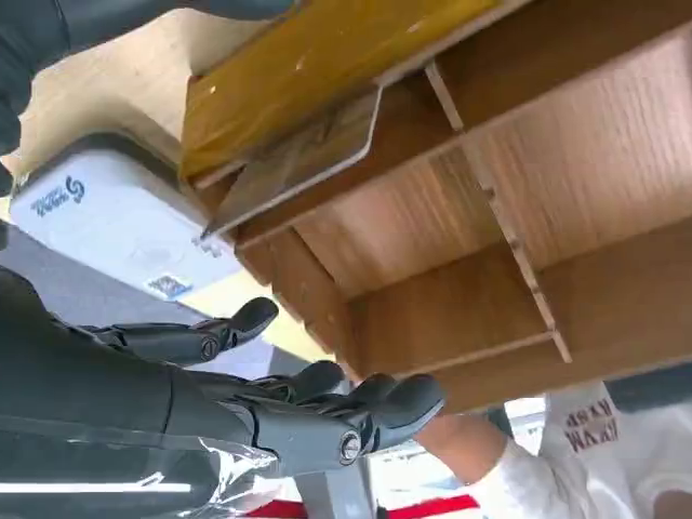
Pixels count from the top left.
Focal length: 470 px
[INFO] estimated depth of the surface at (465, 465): 0.713 meters.
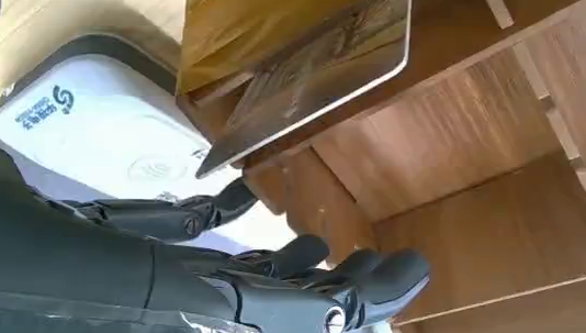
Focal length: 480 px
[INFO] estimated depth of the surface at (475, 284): 0.201 meters.
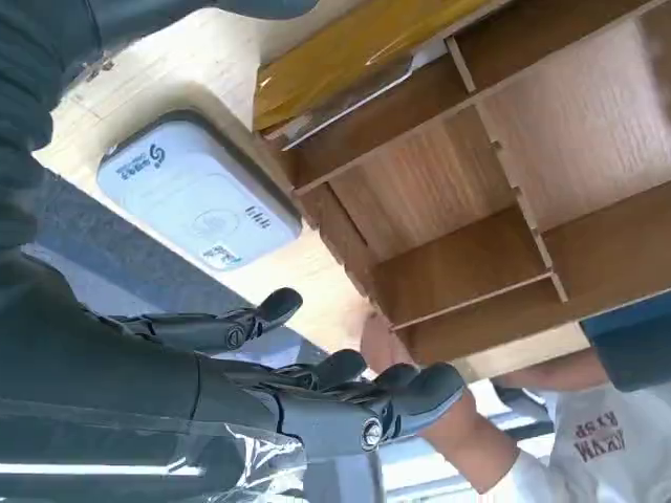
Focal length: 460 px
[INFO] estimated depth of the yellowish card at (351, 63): 0.212 meters.
